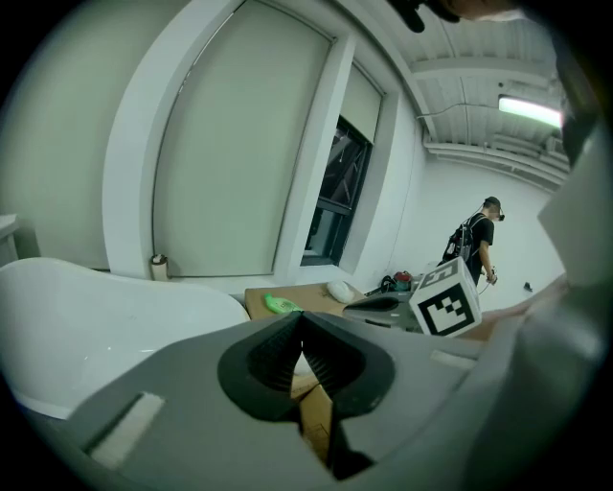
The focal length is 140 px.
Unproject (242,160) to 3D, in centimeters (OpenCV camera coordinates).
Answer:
(-36.9, -49.1, 74.6)

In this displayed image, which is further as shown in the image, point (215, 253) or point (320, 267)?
point (320, 267)

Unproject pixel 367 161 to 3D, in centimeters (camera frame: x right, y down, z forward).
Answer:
(69.1, -91.8, 141.4)

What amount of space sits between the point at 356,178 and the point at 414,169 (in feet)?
3.550

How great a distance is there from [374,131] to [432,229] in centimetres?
189.1

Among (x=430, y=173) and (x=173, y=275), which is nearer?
(x=173, y=275)

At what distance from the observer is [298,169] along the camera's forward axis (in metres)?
0.914

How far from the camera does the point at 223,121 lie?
0.597 meters

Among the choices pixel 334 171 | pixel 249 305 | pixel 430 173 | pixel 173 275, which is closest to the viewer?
pixel 249 305

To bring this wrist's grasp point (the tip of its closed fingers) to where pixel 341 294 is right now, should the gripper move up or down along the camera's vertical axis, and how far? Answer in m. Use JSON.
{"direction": "down", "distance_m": 0.247}

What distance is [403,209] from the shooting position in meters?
1.795

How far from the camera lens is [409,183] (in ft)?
5.541

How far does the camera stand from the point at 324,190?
4.661 feet

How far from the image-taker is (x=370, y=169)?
140.6 centimetres

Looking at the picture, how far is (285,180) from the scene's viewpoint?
0.940m

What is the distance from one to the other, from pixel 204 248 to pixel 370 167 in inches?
67.41

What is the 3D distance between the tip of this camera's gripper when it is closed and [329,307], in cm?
71.4

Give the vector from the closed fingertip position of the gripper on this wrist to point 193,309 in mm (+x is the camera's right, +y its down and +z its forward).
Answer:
(-581, 284, 488)

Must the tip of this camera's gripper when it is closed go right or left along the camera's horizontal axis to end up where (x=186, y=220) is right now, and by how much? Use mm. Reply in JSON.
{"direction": "left", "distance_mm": 690}

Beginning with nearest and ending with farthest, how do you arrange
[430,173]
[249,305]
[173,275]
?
1. [249,305]
2. [173,275]
3. [430,173]

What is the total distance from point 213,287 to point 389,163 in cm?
188.8

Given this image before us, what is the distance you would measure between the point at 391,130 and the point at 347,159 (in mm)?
600

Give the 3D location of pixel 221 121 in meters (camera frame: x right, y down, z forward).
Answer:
(-0.465, -0.682, 0.592)

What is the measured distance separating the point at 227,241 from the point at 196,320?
1.651ft

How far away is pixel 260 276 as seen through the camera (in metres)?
1.082

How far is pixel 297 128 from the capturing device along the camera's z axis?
2.740ft
